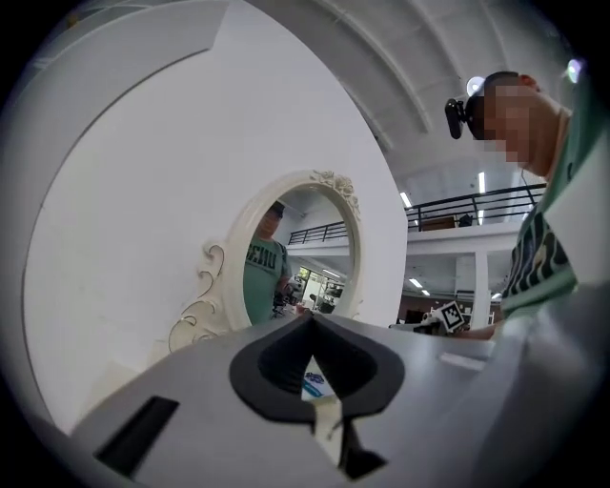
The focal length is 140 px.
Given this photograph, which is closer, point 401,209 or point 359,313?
point 359,313

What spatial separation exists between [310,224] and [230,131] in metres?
0.416

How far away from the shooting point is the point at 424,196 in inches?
178.44

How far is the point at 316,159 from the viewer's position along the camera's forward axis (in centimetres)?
52.2

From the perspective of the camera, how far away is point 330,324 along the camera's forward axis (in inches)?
3.54

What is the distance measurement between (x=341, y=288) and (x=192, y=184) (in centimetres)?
64.9

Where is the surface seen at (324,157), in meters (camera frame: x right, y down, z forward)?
(0.073, -0.361, 0.552)

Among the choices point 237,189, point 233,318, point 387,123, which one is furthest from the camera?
point 387,123

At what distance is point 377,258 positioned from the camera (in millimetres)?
746

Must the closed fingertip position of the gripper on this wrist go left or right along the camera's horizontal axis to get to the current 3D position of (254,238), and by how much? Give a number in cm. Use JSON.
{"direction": "left", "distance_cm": 15.2}

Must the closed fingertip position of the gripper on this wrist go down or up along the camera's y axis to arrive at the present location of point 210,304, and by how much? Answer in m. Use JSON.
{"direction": "down", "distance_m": 0.087}

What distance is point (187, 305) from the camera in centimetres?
25.3

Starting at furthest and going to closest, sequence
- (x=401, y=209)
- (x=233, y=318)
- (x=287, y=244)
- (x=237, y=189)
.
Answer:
(x=401, y=209) → (x=287, y=244) → (x=237, y=189) → (x=233, y=318)

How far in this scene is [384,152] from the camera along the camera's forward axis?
443.9 centimetres

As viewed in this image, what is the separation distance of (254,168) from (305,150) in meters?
0.234

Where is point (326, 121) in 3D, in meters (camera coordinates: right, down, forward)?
(0.099, -0.623, 0.603)

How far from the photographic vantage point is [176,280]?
255 millimetres

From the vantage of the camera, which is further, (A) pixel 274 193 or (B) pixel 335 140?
(B) pixel 335 140

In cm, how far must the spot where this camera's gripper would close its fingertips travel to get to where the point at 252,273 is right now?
31.8

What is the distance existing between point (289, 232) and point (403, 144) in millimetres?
5963

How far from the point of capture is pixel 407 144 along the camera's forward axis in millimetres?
3826

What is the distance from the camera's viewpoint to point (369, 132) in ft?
3.164

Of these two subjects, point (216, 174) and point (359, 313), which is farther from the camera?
point (359, 313)

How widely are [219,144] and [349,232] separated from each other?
1.939 ft

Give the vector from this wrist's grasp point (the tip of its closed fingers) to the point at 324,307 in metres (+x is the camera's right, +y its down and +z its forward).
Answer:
(0.062, 0.205, 0.439)

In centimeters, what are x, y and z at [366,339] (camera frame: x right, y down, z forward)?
(3.2, 5.3, 6.7)

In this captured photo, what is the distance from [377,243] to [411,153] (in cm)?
545.1
